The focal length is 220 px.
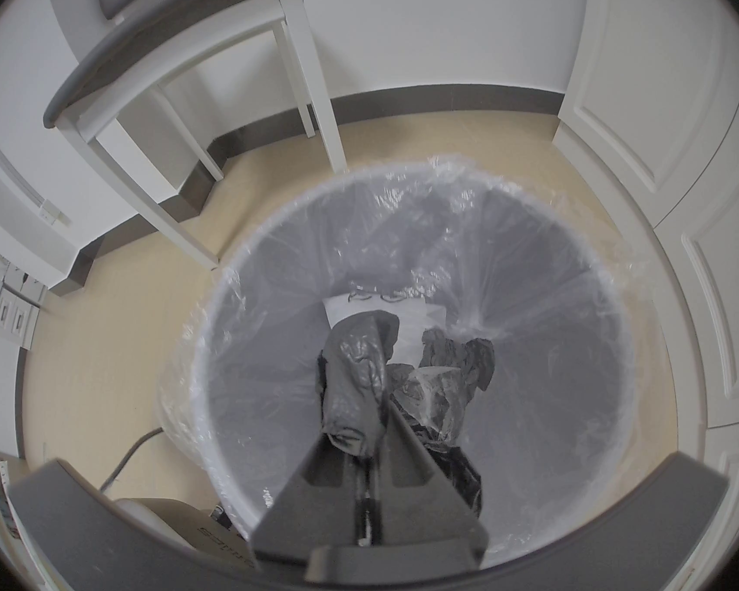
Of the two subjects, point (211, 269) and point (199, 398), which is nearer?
point (199, 398)

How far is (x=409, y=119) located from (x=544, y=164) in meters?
0.41

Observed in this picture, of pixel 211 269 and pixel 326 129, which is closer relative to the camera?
pixel 326 129

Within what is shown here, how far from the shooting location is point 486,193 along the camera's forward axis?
12.3cm

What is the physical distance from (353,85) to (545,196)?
598mm

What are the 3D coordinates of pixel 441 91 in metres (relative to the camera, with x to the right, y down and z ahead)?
(0.228, -0.623, 0.519)

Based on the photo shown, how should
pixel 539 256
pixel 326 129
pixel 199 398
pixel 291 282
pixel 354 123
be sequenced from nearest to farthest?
pixel 199 398 < pixel 539 256 < pixel 291 282 < pixel 326 129 < pixel 354 123

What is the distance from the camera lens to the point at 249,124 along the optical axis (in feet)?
1.79

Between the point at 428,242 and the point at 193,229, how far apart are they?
2.147ft

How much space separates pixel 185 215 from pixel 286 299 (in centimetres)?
63.8

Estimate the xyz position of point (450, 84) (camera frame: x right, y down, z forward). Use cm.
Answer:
(25.3, -63.6, 49.5)

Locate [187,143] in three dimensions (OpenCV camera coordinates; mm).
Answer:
(-521, -429, 443)

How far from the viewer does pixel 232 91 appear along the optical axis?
437 millimetres

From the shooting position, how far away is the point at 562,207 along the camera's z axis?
38.1 centimetres

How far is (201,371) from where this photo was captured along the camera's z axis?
0.10 m

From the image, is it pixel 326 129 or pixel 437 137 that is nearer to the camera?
pixel 326 129

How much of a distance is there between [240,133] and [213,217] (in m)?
0.33

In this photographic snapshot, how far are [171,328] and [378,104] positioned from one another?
2.714 feet

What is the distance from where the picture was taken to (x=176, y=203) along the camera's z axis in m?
0.47

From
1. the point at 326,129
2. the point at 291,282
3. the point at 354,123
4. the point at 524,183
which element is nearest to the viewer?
the point at 291,282

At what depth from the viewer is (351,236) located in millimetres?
163

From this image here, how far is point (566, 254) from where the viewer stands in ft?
0.33

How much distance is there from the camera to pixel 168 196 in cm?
44.6
